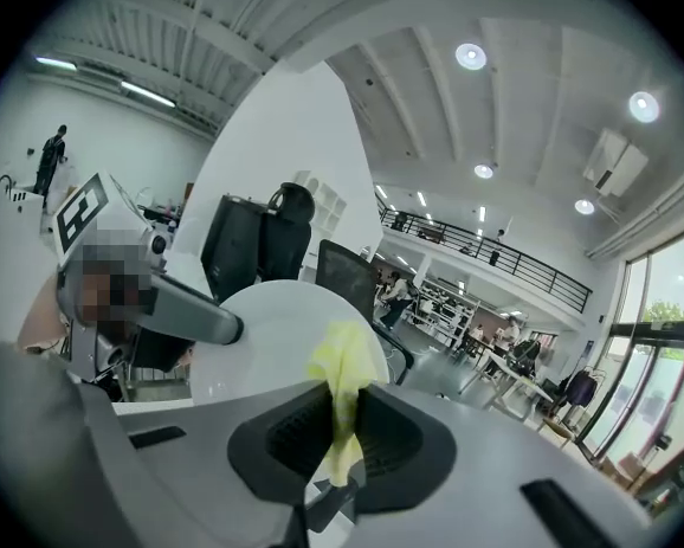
Where along the depth axis is point (449, 298), counting from the camera (feet)? Round it.
16 ft
From the camera's viewpoint, is point (363, 310) closer in than point (483, 198)? Reply YES or NO.
YES
distance from camera to point (374, 227) (feet)? Round it.
13 ft
Which lies at the greater depth: point (344, 425) or point (202, 362)?
point (202, 362)
distance point (202, 362) and point (363, 310)
Answer in feet. Round it.
3 ft
distance point (344, 425) and point (449, 298)
Answer in feet. Round it.
19 ft
What's the range from the camera to point (473, 158) (feet)? Round it.
13 ft
